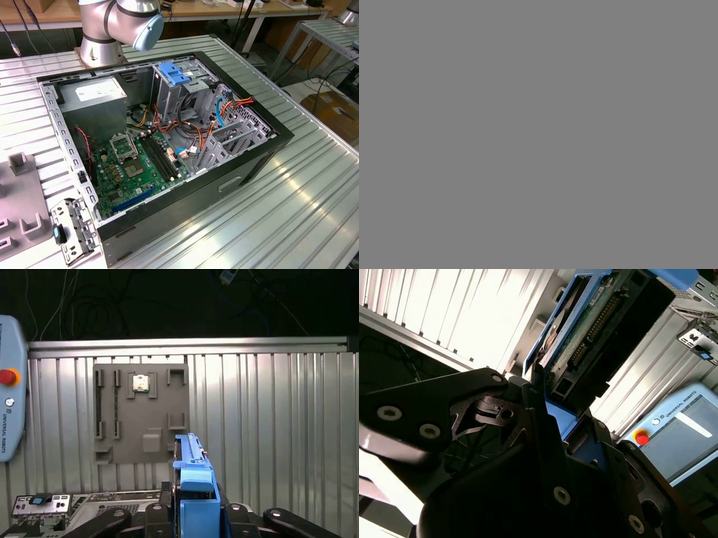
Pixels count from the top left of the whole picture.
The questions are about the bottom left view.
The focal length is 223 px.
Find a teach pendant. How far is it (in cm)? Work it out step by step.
Pixel: (8, 408)
Opposite edges: (13, 318), (13, 455)
Size in the image = 455 - 318 = 137 px
Physical size ≈ 28.0 cm
Depth = focal length * physical size / size in the image = 223 * 28.0 / 137 = 45.6 cm
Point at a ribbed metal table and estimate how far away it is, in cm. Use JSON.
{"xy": [269, 419], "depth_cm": 51.3}
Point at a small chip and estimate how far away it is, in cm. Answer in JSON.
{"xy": [139, 383], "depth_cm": 47.2}
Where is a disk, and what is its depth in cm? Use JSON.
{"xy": [193, 465], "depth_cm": 13.5}
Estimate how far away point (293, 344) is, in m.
0.509
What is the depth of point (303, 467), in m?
0.520
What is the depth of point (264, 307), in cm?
135.2
